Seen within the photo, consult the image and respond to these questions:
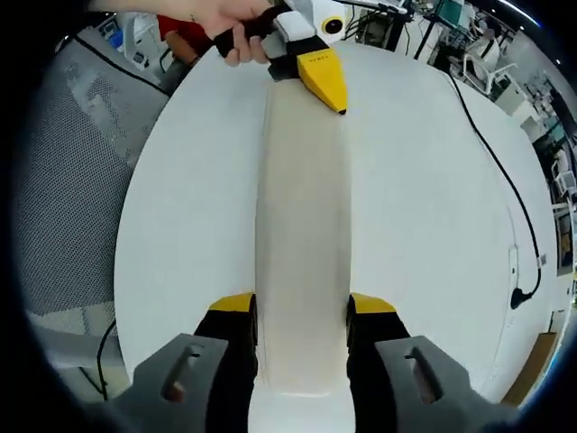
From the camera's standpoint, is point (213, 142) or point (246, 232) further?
point (213, 142)

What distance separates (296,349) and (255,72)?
34.4 centimetres

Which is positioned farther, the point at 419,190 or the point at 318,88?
the point at 419,190

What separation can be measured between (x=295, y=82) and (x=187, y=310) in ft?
0.72

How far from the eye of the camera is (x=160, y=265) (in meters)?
0.15

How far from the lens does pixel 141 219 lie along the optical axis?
6.66 inches

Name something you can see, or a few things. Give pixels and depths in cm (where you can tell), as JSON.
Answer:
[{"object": "round white table", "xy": [180, 199], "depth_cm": 17.6}, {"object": "black cable", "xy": [518, 296]}]

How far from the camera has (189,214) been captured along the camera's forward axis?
0.17 metres

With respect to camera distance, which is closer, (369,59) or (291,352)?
(291,352)

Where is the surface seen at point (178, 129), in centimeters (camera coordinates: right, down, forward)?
(-16.3, -11.2, 20.7)

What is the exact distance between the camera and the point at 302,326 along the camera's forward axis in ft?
0.30

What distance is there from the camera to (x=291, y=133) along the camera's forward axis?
11.0cm

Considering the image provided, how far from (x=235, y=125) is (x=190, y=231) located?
0.431 ft

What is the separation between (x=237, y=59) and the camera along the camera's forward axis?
0.485ft

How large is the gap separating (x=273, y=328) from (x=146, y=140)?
315mm

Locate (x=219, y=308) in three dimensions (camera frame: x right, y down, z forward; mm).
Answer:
(-42, 51, 86)

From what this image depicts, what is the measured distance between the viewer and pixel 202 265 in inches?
6.14

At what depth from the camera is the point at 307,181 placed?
106 millimetres
